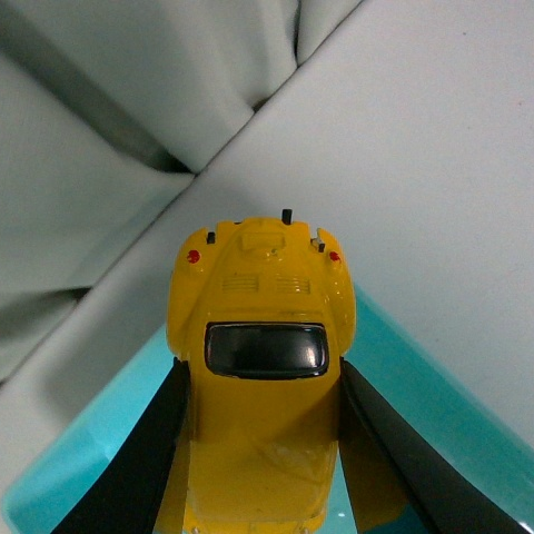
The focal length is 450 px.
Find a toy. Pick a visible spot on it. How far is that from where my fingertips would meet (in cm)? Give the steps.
Where the fingertips would meet: pixel (253, 367), depth ≈ 10.2 cm
Toy: pixel (259, 368), depth ≈ 8.8 cm
Forward = object depth - fingertip depth = 8.8 - 10.2 = -1.4 cm
Right of the fingertips ≈ 0.0 cm
Down from the fingertips ≈ -0.2 cm
Total distance = √(forward² + right² + down²) = √((-1.4)² + 0.0² + (-0.2)²) = 1.4 cm
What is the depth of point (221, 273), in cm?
9.8
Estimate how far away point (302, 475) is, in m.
0.091
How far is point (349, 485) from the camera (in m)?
0.084
